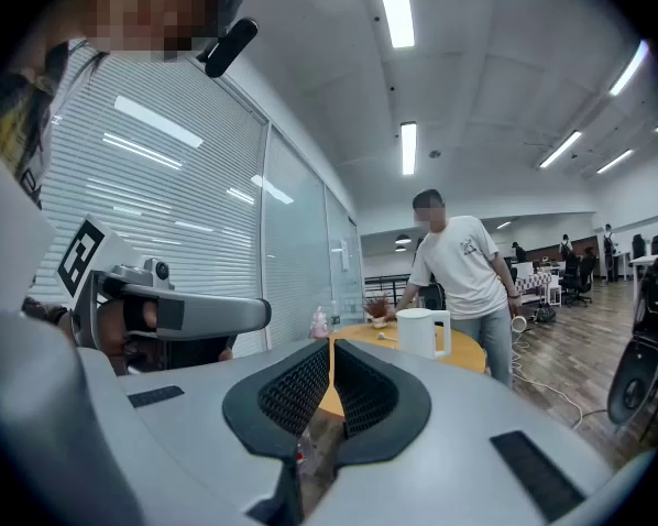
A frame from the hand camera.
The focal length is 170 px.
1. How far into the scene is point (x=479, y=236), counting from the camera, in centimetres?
That's 75.9 centimetres.
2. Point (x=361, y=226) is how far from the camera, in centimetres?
It's 399.1 centimetres away.
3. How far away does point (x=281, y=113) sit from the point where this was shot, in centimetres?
It's roughly 122.0 centimetres from the lens.
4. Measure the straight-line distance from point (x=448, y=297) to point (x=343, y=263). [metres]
Roughly 1.697 metres.
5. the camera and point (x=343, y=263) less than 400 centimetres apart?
yes
